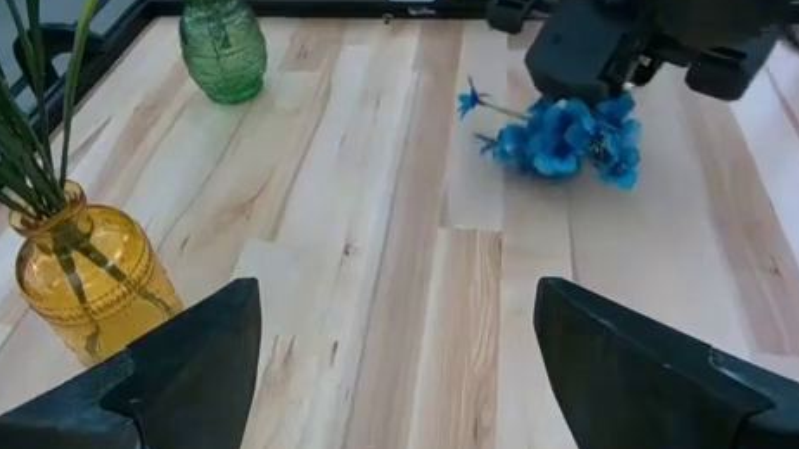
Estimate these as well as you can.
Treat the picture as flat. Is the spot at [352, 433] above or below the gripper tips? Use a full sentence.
In the picture, the spot at [352, 433] is below the gripper tips.
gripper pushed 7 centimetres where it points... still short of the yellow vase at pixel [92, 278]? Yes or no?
yes
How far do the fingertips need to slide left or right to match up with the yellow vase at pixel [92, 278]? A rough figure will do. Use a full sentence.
The lateral shift required before the jaws line up with the yellow vase at pixel [92, 278] is 13 centimetres left.
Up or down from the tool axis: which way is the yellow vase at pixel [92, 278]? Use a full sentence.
In the gripper's own frame, the vertical direction toward the yellow vase at pixel [92, 278] is down.
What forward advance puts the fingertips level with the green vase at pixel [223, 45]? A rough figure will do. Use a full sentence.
The remaining forward travel before the fingers are even with the green vase at pixel [223, 45] is 40 centimetres.
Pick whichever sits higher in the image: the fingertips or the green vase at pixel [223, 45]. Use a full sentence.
In the image, the green vase at pixel [223, 45] appears higher than the fingertips.
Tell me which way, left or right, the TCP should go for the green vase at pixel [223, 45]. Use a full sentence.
The side of the gripper that the green vase at pixel [223, 45] is on is the left.
